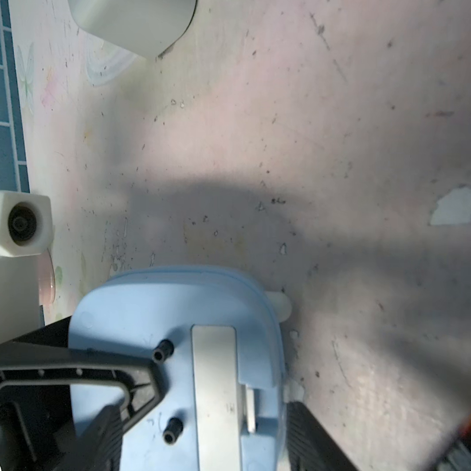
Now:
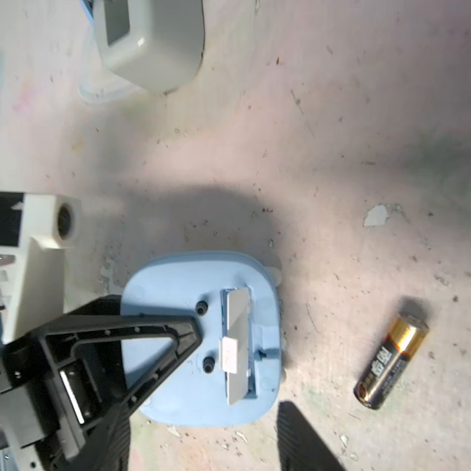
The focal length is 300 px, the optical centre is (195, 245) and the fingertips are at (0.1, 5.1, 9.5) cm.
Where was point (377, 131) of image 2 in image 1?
[459, 54]
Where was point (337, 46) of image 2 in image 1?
out of view
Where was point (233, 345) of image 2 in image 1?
[210, 405]
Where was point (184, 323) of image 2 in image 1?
[138, 369]
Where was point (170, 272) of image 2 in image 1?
[127, 296]
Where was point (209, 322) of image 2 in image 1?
[174, 370]
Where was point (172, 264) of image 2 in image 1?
[130, 285]
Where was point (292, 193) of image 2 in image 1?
[312, 174]
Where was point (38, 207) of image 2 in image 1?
out of view
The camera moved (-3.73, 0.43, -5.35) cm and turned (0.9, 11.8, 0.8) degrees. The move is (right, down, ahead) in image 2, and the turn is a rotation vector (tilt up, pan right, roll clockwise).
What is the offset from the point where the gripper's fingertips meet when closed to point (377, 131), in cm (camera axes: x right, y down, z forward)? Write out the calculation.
Match in image 1: (459, 54)
Lens distortion: small
Without the rotation = (459, 54) rotated by (-0.9, -11.8, -0.8) degrees = (361, 83)
Disparity in y = 83 - 131 = -48 px
Pixels from centre = 83 - 245 = -162 px
Depth = (focal length * move down - pixels from centre * move ahead) / disparity = (300 * 0.43 - (-162) * (-5.35)) / (-48) = (129 - 866.7) / (-48) = -737.7 / (-48) = 15.4 cm
Right of the camera ≈ 9.4 cm
Down from the camera ≈ -5.5 cm
From the fingertips = (right, down, depth) - fingertips = (9.4, -5.5, 15.4) - (0.1, 5.1, 9.5) = (9.3, -10.6, 5.9) cm
Is that point where the fingertips would close? no
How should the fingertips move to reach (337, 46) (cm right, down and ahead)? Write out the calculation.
Match in image 1: out of view, so can't triangulate
Depth by eye ≈ 15.7 cm
Right of the camera ≈ 7.4 cm
Down from the camera ≈ -9.7 cm
From the fingertips = (right, down, depth) - fingertips = (7.4, -9.7, 15.7) - (0.1, 5.1, 9.5) = (7.3, -14.8, 6.2) cm
Is that point where the fingertips would close? no
